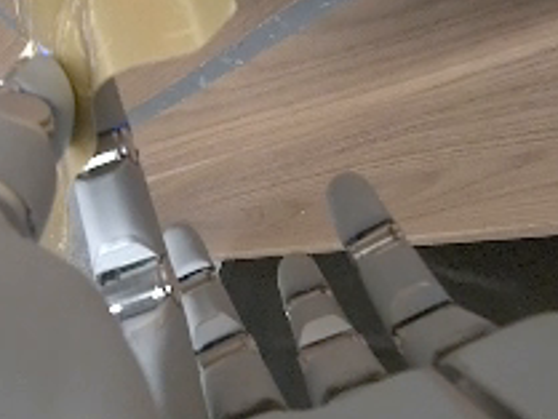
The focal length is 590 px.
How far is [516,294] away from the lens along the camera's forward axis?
52.7 centimetres

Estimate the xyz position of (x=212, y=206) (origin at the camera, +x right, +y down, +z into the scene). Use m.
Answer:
(-0.085, -0.002, 0.727)

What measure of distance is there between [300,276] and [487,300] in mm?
411

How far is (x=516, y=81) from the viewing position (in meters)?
0.407

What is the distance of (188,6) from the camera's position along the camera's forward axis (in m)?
0.118

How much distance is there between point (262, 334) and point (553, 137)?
420 millimetres

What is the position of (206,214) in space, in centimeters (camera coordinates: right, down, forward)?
(-9.5, 0.7, 75.2)

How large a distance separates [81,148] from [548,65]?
334 millimetres

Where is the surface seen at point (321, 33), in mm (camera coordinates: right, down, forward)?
(25, -111, 436)

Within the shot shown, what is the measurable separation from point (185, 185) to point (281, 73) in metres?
0.264

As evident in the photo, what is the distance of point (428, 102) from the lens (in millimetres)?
450

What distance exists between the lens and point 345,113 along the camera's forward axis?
0.494 m

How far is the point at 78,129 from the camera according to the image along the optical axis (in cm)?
12.4

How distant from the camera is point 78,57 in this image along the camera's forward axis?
0.394 ft

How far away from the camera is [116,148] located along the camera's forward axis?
13.1cm

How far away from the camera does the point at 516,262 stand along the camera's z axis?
541mm

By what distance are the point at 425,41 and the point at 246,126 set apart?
19.8 cm
